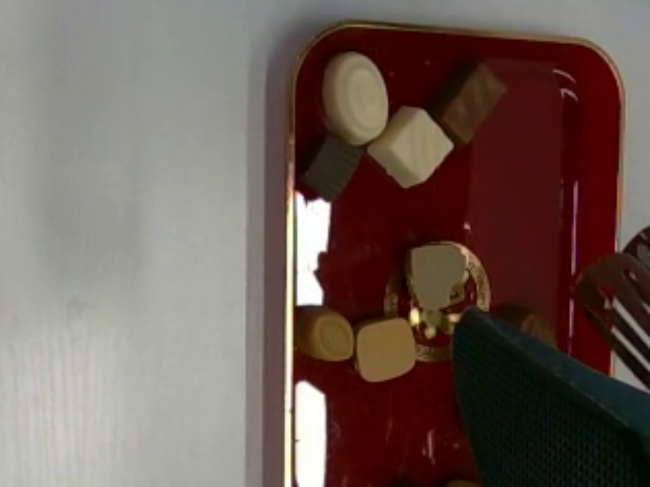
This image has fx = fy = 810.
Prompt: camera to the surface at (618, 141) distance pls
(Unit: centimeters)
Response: 39.3 centimeters.

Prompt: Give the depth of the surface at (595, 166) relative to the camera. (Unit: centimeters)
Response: 39.9 centimeters.

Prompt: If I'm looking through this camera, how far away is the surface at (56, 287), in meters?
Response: 0.305 meters.

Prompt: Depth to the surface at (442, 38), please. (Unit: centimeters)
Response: 35.4 centimeters.

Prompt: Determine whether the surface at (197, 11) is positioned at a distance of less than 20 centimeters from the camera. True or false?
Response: False.

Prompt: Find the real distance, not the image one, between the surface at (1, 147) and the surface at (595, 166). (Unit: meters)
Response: 0.270 meters.

